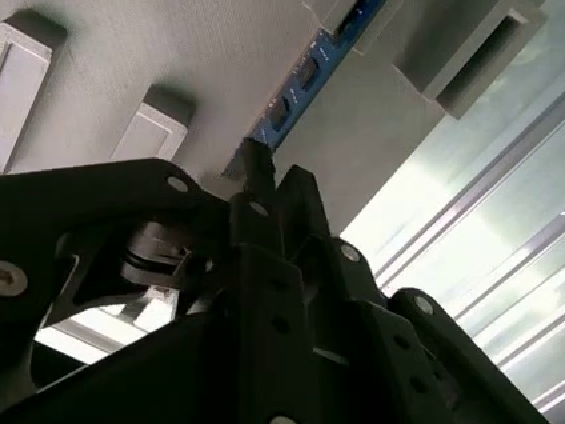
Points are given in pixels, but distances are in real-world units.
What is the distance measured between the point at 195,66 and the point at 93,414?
13.0 centimetres

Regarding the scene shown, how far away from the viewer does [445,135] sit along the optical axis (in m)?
0.196

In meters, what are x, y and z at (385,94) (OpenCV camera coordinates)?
(0.034, -0.039, 0.181)

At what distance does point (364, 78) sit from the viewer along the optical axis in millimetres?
177

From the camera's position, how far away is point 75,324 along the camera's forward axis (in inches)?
9.33

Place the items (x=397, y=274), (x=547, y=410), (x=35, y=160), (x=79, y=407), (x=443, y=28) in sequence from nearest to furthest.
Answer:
(x=79, y=407)
(x=443, y=28)
(x=35, y=160)
(x=397, y=274)
(x=547, y=410)

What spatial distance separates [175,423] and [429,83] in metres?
0.121

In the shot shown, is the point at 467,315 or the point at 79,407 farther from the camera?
the point at 467,315

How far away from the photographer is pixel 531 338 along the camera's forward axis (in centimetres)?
25.2

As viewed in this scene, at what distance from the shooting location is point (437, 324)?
12.2cm

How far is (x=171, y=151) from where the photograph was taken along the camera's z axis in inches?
6.83

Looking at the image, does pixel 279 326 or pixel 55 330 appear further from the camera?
pixel 55 330

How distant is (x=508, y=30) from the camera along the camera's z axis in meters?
0.150

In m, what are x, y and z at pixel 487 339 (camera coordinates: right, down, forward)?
(0.093, 0.059, 0.251)

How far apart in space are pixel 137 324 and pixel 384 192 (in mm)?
125

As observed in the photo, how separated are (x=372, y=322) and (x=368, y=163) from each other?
10.3cm

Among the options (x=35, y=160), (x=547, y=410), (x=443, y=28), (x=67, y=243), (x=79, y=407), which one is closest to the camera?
(x=79, y=407)

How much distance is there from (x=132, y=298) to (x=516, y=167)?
0.155m

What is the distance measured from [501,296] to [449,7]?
0.130 metres

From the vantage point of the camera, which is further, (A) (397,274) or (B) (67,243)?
(A) (397,274)

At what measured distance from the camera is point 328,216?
0.672 ft

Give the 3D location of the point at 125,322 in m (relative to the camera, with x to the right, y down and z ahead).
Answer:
(-0.072, 0.051, 0.237)

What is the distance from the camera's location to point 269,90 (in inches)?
6.96
